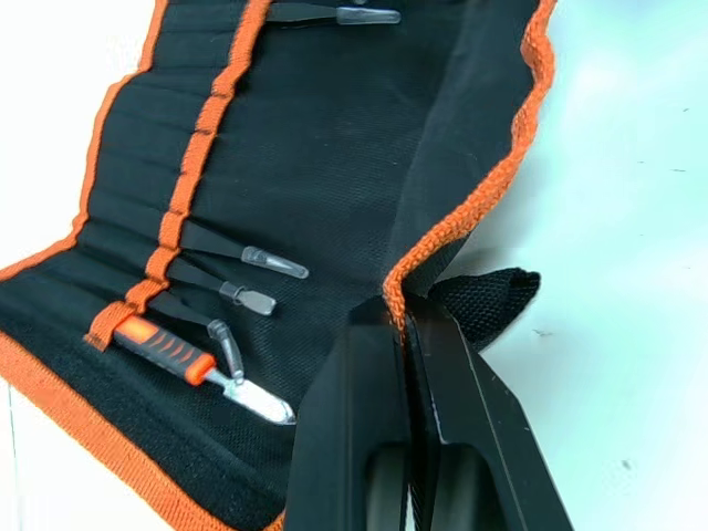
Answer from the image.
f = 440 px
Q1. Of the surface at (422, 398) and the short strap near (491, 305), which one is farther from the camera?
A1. short strap near (491, 305)

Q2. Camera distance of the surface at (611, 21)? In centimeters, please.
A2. 12

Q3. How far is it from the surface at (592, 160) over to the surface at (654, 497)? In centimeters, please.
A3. 8

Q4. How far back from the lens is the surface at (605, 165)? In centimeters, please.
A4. 11

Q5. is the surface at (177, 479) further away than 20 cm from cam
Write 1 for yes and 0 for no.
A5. 0

